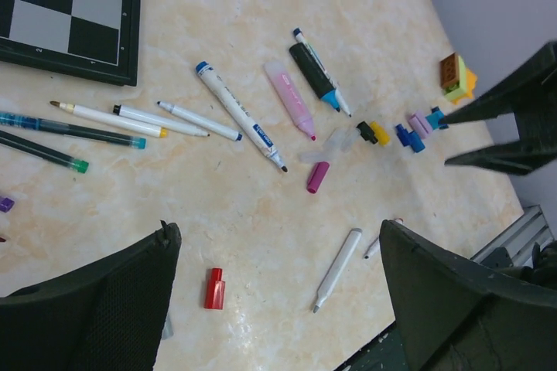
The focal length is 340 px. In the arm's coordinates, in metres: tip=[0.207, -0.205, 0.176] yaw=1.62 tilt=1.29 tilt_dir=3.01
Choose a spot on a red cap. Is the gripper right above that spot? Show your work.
Red cap: pixel (214, 288)
Spot straight below the gripper: (180, 268)
Error right in the picture: about 0.027 m
Error up in the picture: about -0.015 m
Picture right, in the arm's axes = (cos(yaw), sin(yaw)) = (cos(1.62), sin(1.62)) = (-0.049, 0.999)
Picture up, in the arm's axes = (-sin(yaw), cos(yaw)) = (-0.999, -0.049)
Move = error right * picture right + error up * picture up = 0.027 * (-0.049, 0.999) + (-0.015) * (-0.999, -0.049) = (0.014, 0.028) m
Target = tip + move = (0.207, -0.205) + (0.014, 0.028) = (0.221, -0.177) m
Distance to move = sqrt(0.014^2 + 0.028^2) = 0.031 m
Lined up (within 0.02 m)? 0.031 >= 0.02, so no
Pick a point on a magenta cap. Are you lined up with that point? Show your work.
Magenta cap: pixel (318, 176)
Spot straight below the gripper: (180, 268)
Error right in the picture: about 0.139 m
Error up in the picture: about 0.109 m
Picture right, in the arm's axes = (cos(yaw), sin(yaw)) = (cos(1.62), sin(1.62)) = (-0.049, 0.999)
Picture up, in the arm's axes = (-sin(yaw), cos(yaw)) = (-0.999, -0.049)
Move = error right * picture right + error up * picture up = 0.139 * (-0.049, 0.999) + 0.109 * (-0.999, -0.049) = (-0.116, 0.134) m
Target = tip + move = (0.207, -0.205) + (-0.116, 0.134) = (0.091, -0.071) m
Distance to move = sqrt((-0.116)^2 + 0.134^2) = 0.177 m
Lined up (within 0.02 m)? 0.177 >= 0.02, so no
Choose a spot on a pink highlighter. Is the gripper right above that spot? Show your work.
Pink highlighter: pixel (289, 99)
Spot straight below the gripper: (180, 268)
Error right in the picture: about 0.098 m
Error up in the picture: about 0.194 m
Picture right, in the arm's axes = (cos(yaw), sin(yaw)) = (cos(1.62), sin(1.62)) = (-0.049, 0.999)
Picture up, in the arm's axes = (-sin(yaw), cos(yaw)) = (-0.999, -0.049)
Move = error right * picture right + error up * picture up = 0.098 * (-0.049, 0.999) + 0.194 * (-0.999, -0.049) = (-0.199, 0.088) m
Target = tip + move = (0.207, -0.205) + (-0.199, 0.088) = (0.008, -0.117) m
Distance to move = sqrt((-0.199)^2 + 0.088^2) = 0.218 m
Lined up (within 0.02 m)? 0.218 >= 0.02, so no
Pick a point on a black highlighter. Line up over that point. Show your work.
Black highlighter: pixel (312, 73)
Spot straight below the gripper: (180, 268)
Error right in the picture: about 0.131 m
Error up in the picture: about 0.243 m
Picture right, in the arm's axes = (cos(yaw), sin(yaw)) = (cos(1.62), sin(1.62)) = (-0.049, 0.999)
Picture up, in the arm's axes = (-sin(yaw), cos(yaw)) = (-0.999, -0.049)
Move = error right * picture right + error up * picture up = 0.131 * (-0.049, 0.999) + 0.243 * (-0.999, -0.049) = (-0.249, 0.119) m
Target = tip + move = (0.207, -0.205) + (-0.249, 0.119) = (-0.042, -0.086) m
Distance to move = sqrt((-0.249)^2 + 0.119^2) = 0.276 m
Lined up before the move (within 0.02 m)? 0.276 >= 0.02, so no
